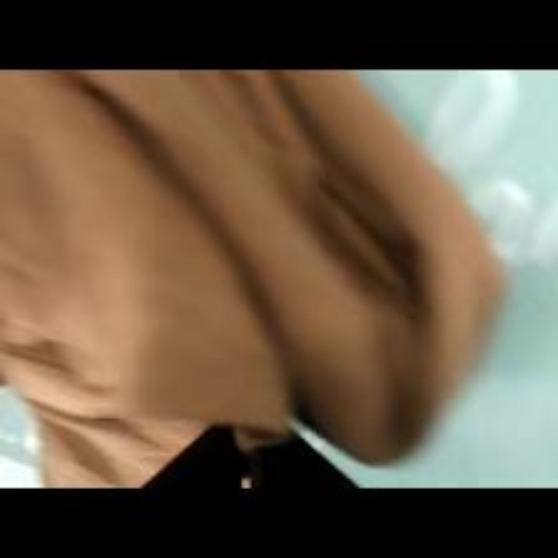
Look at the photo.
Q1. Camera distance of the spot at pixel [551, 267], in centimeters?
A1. The camera is 13 centimeters from the spot at pixel [551, 267].

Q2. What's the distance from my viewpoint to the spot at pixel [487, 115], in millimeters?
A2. Its depth is about 119 millimeters.

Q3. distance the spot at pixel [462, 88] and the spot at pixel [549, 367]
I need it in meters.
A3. 0.07 meters or so.

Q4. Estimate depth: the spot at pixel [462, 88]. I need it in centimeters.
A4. About 12 centimeters.

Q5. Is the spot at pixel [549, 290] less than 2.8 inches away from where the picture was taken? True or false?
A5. false

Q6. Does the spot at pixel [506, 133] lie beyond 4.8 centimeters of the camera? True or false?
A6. true

